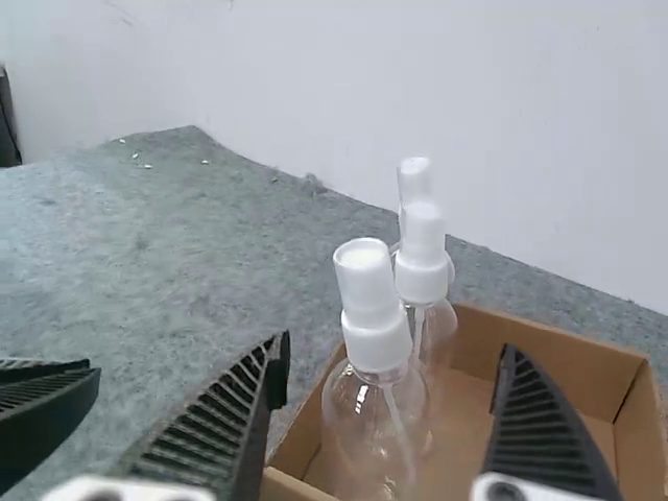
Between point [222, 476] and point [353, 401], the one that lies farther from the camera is point [353, 401].
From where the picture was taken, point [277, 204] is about 51.0 cm away.
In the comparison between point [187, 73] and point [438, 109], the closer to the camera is point [438, 109].
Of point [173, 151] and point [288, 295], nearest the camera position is point [288, 295].
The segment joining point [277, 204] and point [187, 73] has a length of 25.6 cm.
